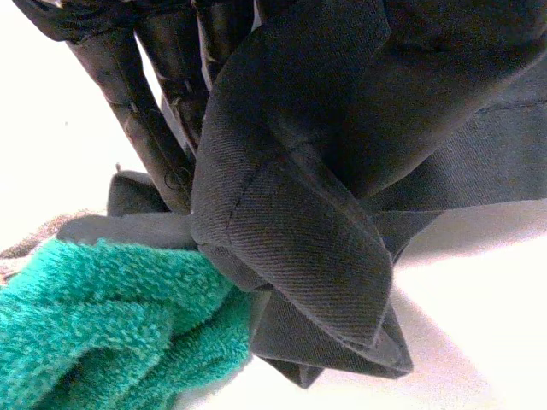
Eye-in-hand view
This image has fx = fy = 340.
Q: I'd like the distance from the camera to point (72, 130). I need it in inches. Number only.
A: 23.5
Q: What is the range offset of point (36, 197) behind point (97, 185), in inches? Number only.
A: 4.1
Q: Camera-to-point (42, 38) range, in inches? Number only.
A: 20.9
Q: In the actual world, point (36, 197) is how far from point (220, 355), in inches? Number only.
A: 23.8
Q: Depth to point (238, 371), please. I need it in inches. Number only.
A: 7.0
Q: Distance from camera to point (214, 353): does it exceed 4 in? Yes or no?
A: Yes
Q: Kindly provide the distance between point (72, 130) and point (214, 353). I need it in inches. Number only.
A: 23.0
